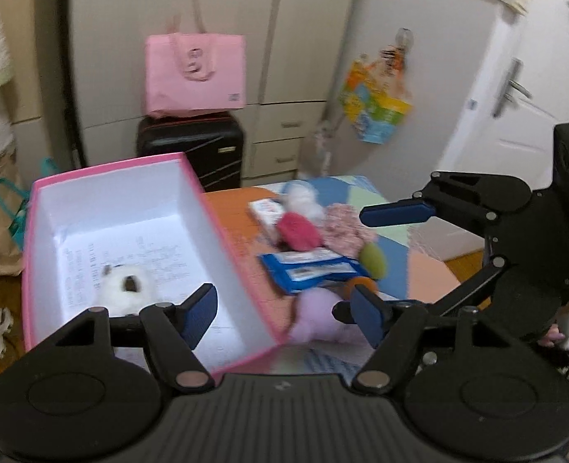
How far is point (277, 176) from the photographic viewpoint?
5.001 feet

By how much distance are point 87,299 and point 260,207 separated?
284mm

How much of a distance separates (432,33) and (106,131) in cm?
115.8

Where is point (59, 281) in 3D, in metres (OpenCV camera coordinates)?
(-0.290, 0.068, 0.318)

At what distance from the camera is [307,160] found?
1459mm

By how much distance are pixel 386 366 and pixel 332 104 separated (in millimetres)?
1419

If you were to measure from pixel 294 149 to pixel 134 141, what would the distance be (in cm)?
75.1

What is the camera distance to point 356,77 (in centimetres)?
100.2

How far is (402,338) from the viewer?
0.269 ft

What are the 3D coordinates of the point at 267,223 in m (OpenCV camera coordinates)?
(-0.026, -0.012, 0.455)

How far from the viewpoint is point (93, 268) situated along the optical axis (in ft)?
1.146

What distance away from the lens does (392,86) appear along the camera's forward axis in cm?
91.2

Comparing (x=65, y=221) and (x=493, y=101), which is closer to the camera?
(x=65, y=221)

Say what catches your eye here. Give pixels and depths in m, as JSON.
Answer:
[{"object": "lilac plush", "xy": [318, 317], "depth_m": 0.335}, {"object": "open pink box", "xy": [211, 219], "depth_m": 0.316}, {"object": "pink bag", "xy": [194, 73], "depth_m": 0.837}, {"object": "patchwork-covered table", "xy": [421, 268], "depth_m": 0.474}, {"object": "green ball", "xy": [374, 260], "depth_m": 0.420}, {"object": "black suitcase", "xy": [190, 144], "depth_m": 0.898}]

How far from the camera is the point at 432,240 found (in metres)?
1.227

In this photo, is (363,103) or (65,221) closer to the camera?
(65,221)

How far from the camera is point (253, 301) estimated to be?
260mm

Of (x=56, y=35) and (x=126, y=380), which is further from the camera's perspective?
(x=56, y=35)
